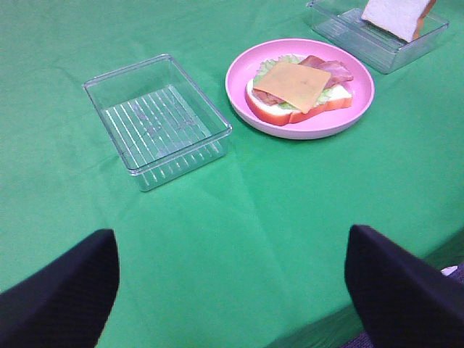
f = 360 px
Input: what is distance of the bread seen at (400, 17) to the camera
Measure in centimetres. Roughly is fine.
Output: 61
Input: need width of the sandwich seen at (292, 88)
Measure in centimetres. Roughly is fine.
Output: 16
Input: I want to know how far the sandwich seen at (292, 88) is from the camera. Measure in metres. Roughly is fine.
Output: 0.51
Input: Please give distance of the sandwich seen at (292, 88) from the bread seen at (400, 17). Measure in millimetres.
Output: 264
